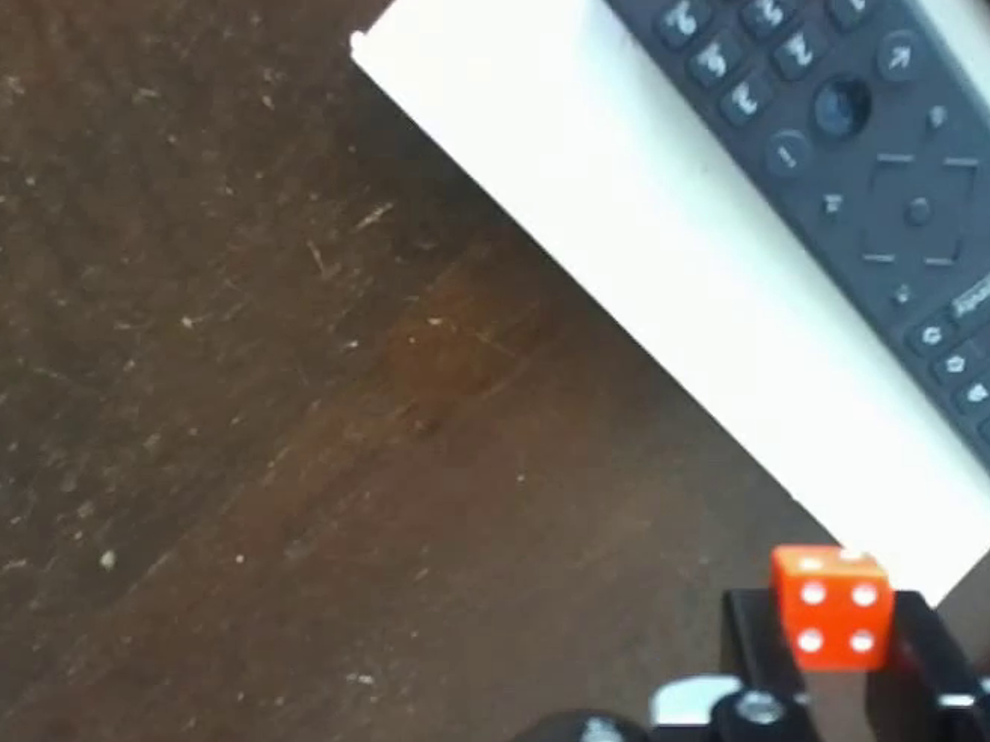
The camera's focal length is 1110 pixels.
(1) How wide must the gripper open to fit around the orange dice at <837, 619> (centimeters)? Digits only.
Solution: 1.6
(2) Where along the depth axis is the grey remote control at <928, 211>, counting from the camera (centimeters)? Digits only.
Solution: 22.8
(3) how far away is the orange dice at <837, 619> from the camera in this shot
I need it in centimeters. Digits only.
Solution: 15.9
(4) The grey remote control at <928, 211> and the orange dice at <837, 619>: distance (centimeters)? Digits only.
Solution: 10.9
